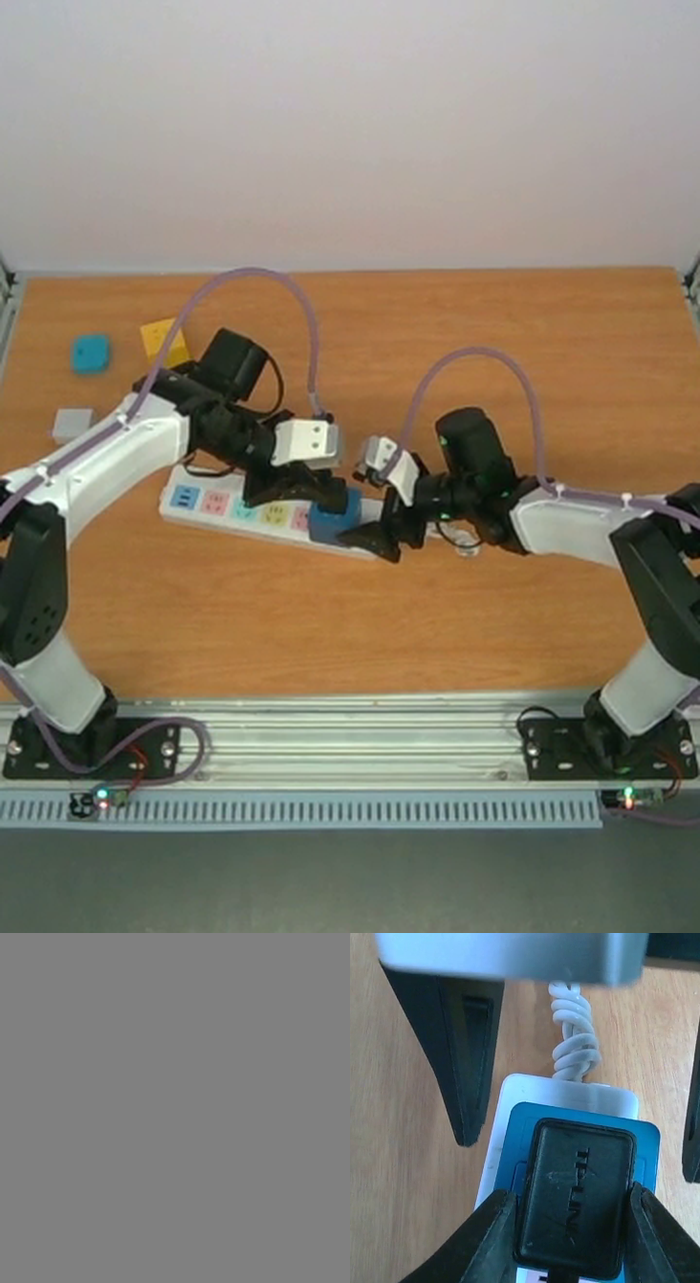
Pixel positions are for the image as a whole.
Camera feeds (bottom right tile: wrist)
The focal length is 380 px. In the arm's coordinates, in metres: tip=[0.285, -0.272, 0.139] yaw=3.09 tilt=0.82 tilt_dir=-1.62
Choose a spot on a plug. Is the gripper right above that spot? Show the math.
Plug: pixel (574, 1199)
Spot straight below the gripper: (571, 1209)
Offset right in the image: about 0.000 m
Offset up in the image: about 0.002 m
Image right, in the arm's axes = (cos(yaw), sin(yaw)) = (cos(3.09), sin(3.09)) = (-0.999, 0.052)
Image up, in the arm's axes = (-sin(yaw), cos(yaw)) = (-0.052, -0.999)
Move = offset right * image right + offset up * image up = 0.000 * (-0.999, 0.052) + 0.002 * (-0.052, -0.999) = (0.000, -0.002) m
Target = tip + move = (0.285, -0.272) + (0.000, -0.002) = (0.285, -0.274) m
Distance to move = sqrt(0.000^2 + (-0.002)^2) = 0.002 m
Lined up (within 0.02 m)? 0.002 < 0.02, so yes
